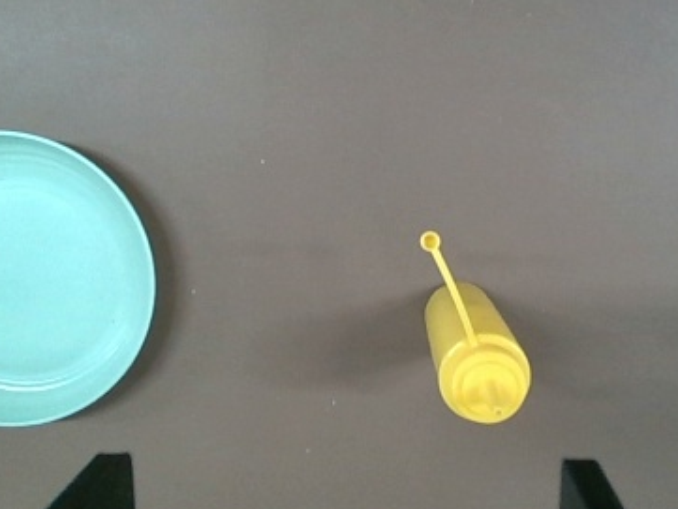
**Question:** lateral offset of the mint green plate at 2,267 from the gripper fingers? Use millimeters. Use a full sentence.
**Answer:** The horizontal offset in the image from the tool tip to the mint green plate at 2,267 is 259 mm to the left.

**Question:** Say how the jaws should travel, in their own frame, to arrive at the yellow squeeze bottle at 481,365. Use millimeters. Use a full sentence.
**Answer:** The fingertips will meet the yellow squeeze bottle at 481,365 after a gripper-frame move of 53 mm to the right, 42 mm down and 197 mm forward.

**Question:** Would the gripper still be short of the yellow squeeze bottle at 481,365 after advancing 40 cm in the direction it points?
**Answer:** no

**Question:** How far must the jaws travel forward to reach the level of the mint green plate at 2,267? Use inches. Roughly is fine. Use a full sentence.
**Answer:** Moving straight along its axis, the tool tip reaches the level of the mint green plate at 2,267 after 13 in.

